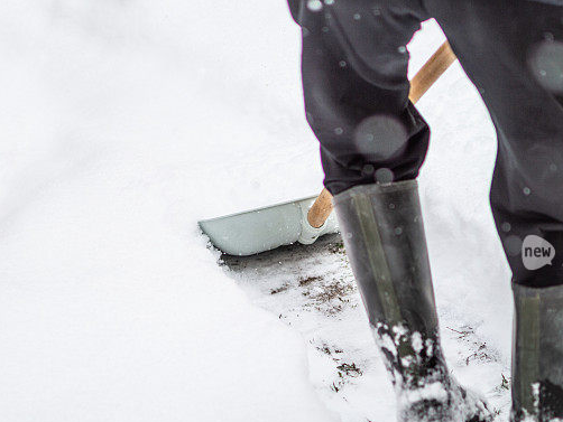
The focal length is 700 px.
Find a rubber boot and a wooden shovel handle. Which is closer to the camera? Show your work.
Rubber boot: pixel (406, 315), depth ≈ 84.3 cm
Wooden shovel handle: pixel (414, 95), depth ≈ 115.5 cm
Depths: 84.3 < 115.5
Answer: rubber boot
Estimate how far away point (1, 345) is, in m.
0.97
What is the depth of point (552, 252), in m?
0.70
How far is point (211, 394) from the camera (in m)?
0.91
